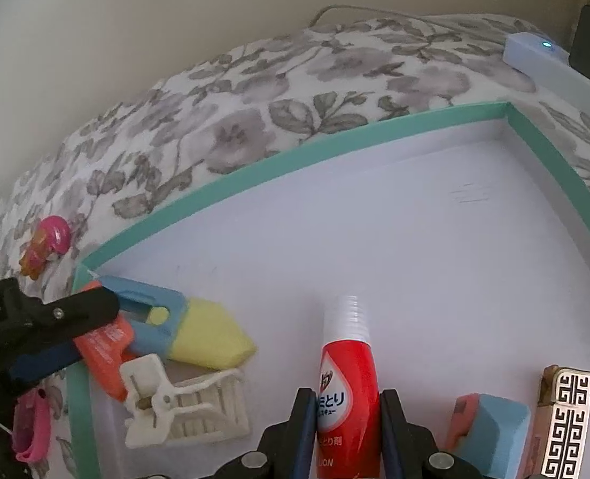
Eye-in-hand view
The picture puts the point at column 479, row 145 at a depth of 7 inches.
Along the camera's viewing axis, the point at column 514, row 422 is 3 inches out.
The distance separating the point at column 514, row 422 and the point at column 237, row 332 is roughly 5 inches.
